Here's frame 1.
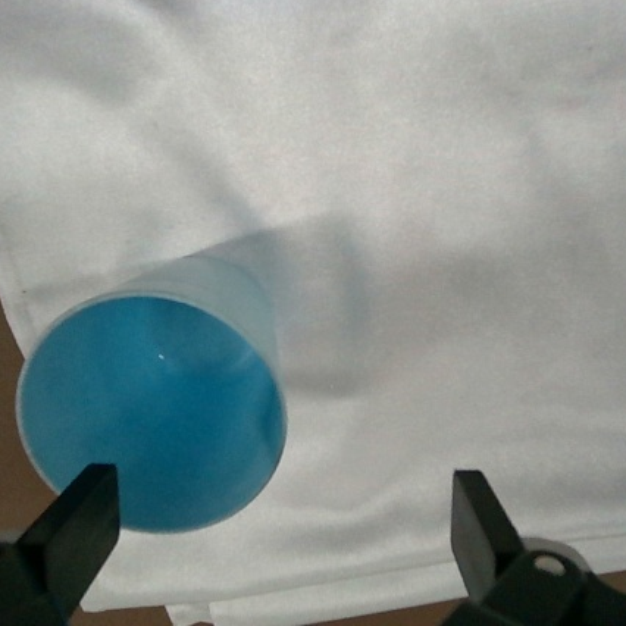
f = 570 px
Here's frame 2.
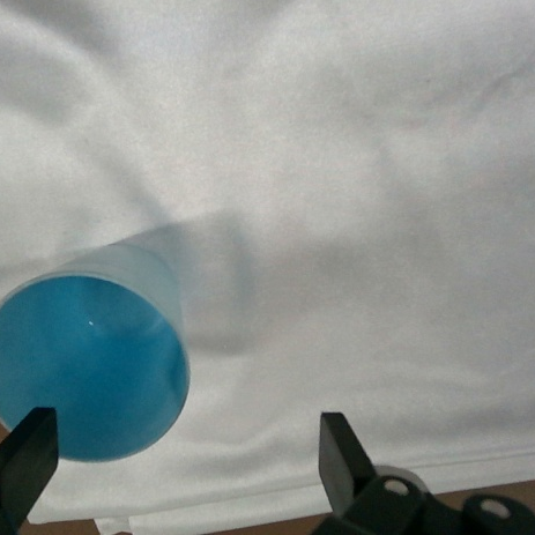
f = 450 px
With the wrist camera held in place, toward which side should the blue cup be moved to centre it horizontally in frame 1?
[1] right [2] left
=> 1
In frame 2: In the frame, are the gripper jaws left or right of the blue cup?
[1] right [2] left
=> 1
